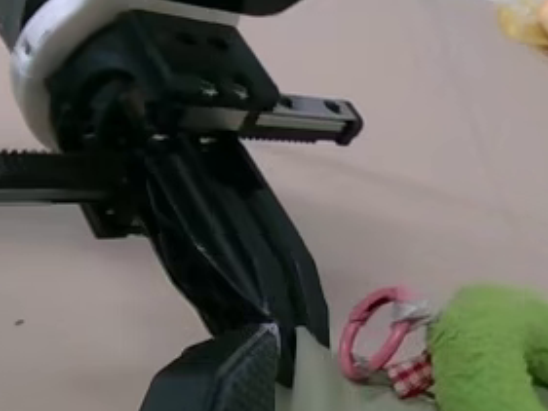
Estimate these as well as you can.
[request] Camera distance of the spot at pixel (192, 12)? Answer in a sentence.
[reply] The depth is 213 millimetres.
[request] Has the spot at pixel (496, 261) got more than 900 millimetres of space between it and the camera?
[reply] nope
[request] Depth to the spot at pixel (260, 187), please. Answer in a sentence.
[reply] The spot at pixel (260, 187) sits about 208 millimetres away.
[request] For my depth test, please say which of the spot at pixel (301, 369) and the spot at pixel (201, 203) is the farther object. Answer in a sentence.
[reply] The spot at pixel (201, 203) is farther.
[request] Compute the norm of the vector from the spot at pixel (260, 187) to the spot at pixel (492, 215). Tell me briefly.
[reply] Roughly 308 millimetres.
